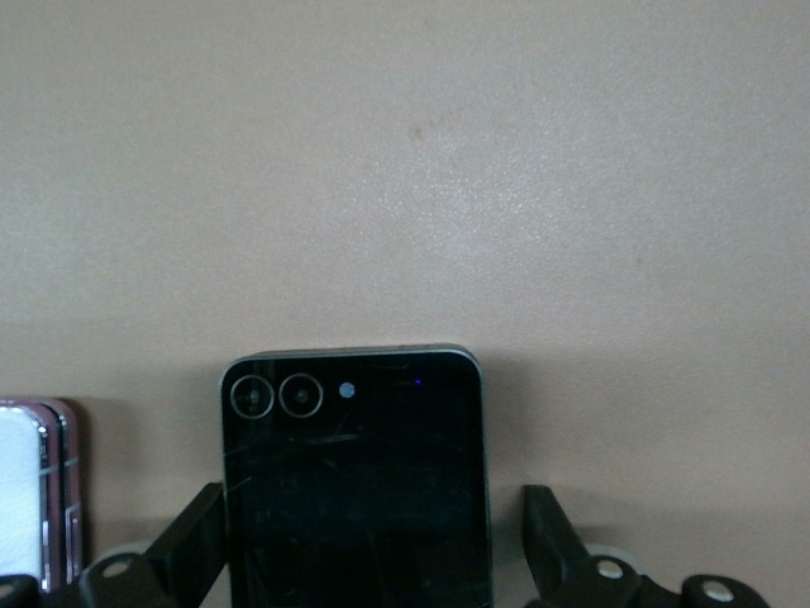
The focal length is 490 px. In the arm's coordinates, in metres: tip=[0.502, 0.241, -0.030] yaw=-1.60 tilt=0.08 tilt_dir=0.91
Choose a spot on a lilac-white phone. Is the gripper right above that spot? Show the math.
Lilac-white phone: pixel (38, 488)
Spot straight below the gripper: (378, 495)
Error right in the image: about -0.088 m
Error up in the image: about 0.017 m
Image right, in the arm's axes = (cos(yaw), sin(yaw)) = (cos(-1.60), sin(-1.60)) = (-0.029, -1.000)
Image up, in the arm's axes = (-sin(yaw), cos(yaw)) = (1.000, -0.029)
Move = error right * image right + error up * image up = -0.088 * (-0.029, -1.000) + 0.017 * (1.000, -0.029) = (0.020, 0.088) m
New position = tip + move = (0.502, 0.241) + (0.020, 0.088) = (0.522, 0.329) m
Length of the move = sqrt(0.020^2 + 0.088^2) = 0.090 m
Lined up (within 0.02 m)? 0.090 >= 0.02, so no
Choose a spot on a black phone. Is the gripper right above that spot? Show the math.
Black phone: pixel (355, 481)
Spot straight below the gripper: (378, 495)
Error right in the image: about -0.001 m
Error up in the image: about 0.019 m
Image right, in the arm's axes = (cos(yaw), sin(yaw)) = (cos(-1.60), sin(-1.60)) = (-0.029, -1.000)
Image up, in the arm's axes = (-sin(yaw), cos(yaw)) = (1.000, -0.029)
Move = error right * image right + error up * image up = -0.001 * (-0.029, -1.000) + 0.019 * (1.000, -0.029) = (0.019, 0.000) m
New position = tip + move = (0.502, 0.241) + (0.019, 0.000) = (0.521, 0.241) m
Length of the move = sqrt(0.019^2 + 0.000^2) = 0.019 m
Lined up (within 0.02 m)? 0.019 < 0.02, so yes
